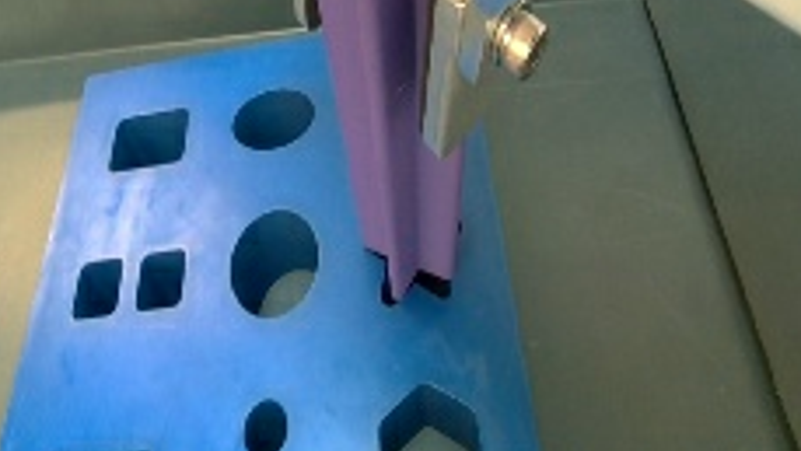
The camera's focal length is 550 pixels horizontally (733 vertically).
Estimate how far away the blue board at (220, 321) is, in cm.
25.9
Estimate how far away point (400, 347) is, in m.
0.236
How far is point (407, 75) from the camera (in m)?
0.145
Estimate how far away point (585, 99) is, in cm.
34.1
